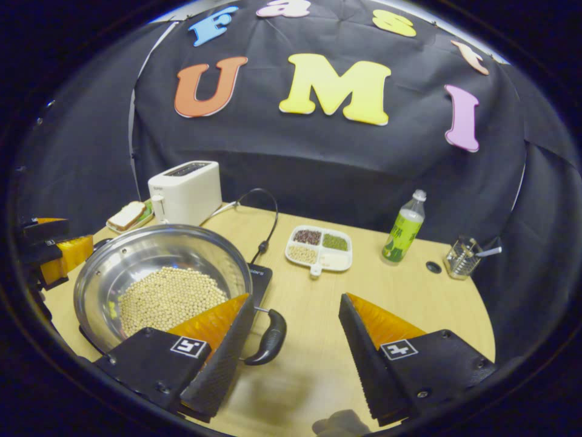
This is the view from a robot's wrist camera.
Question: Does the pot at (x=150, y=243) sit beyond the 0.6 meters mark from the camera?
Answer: No.

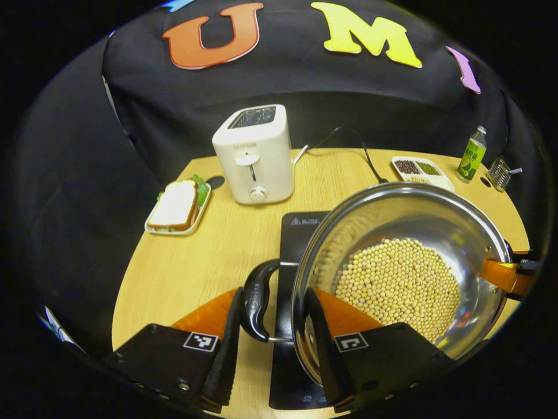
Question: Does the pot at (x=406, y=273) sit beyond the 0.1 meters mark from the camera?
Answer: Yes.

